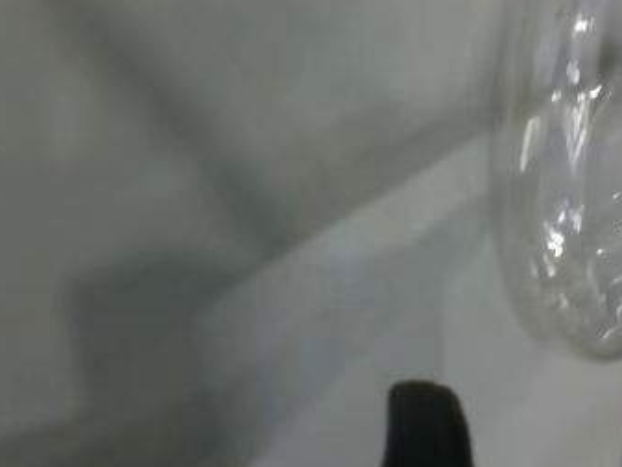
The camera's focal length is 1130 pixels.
Q: Along the viewing direction, how far away is the point at (290, 301) in cm? No need to be exact.
A: 14 cm
Q: Let me know the depth of the point at (371, 15). I need it in cm. No need to be exact.
A: 14 cm
Q: How much distance separates the camera from the point at (146, 394) in cm? No need to be exact.
A: 12 cm
Q: What's the camera's distance to the point at (146, 455) in cm? No need to be exact.
A: 13 cm
Q: Check whether the distance from the camera to the lid at (582, 209) is below 10 cm.
A: no
